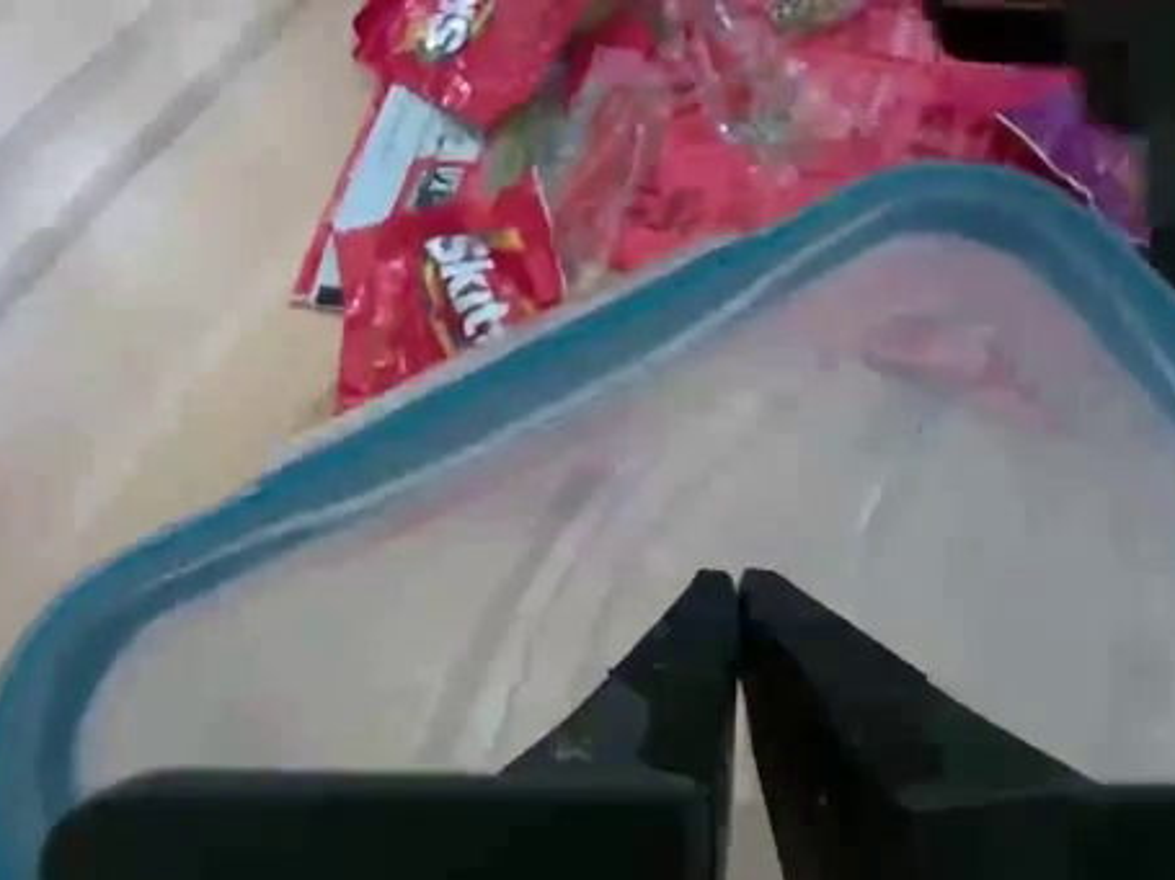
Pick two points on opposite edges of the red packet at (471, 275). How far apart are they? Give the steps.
Actual size ≈ 5.0 cm
Edges: (344, 320), (551, 248)
Size in pixels = sqrt((551 - 344)^2 + (320 - 248)^2) = 219 px
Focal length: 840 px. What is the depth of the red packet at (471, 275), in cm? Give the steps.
Distance from the camera = focal length * actual size / size in pixels = 840 * 5.0 / 219 = 19.2 cm
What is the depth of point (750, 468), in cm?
18.4
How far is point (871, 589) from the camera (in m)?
0.172
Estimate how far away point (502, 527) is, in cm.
18.1
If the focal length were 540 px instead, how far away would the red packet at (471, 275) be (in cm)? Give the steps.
Distance from the camera = focal length * actual size / size in pixels = 540 * 5.0 / 219 = 12.3 cm
